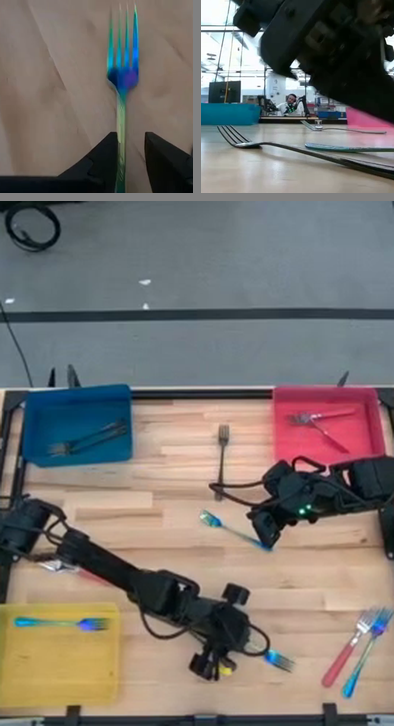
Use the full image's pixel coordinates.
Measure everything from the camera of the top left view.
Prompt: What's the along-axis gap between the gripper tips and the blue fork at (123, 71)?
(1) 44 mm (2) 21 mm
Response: 1

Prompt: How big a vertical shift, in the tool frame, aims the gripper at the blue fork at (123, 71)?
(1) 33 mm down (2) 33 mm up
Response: 2

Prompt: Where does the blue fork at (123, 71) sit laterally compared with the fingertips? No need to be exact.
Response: 5 mm left

